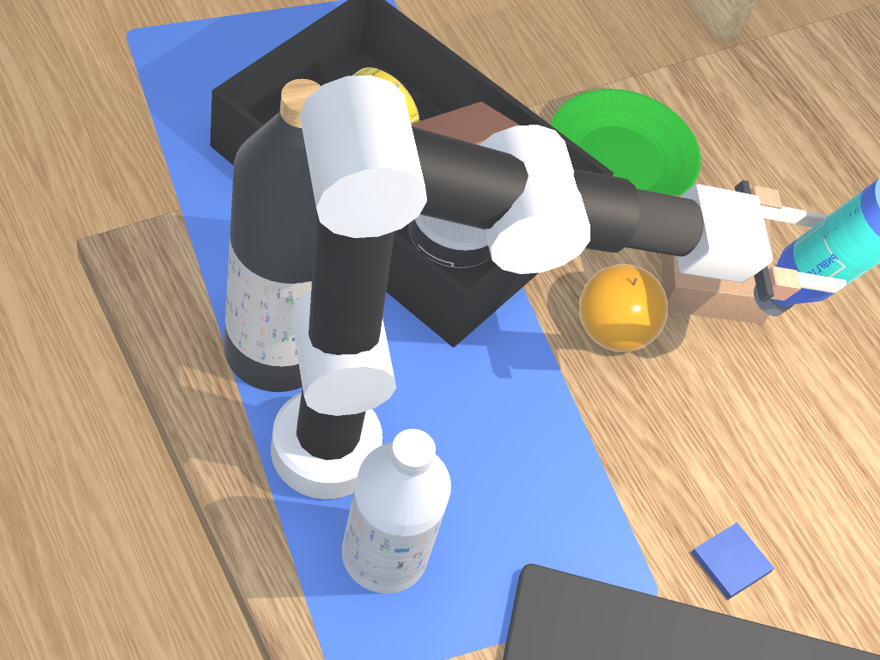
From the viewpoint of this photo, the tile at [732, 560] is 1190 mm away.
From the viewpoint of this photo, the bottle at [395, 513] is 1037 mm away.
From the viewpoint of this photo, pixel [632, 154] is 1424 mm away.
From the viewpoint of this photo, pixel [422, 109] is 1416 mm away.
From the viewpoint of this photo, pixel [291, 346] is 1168 mm away.
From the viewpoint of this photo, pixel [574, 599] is 1146 mm away.
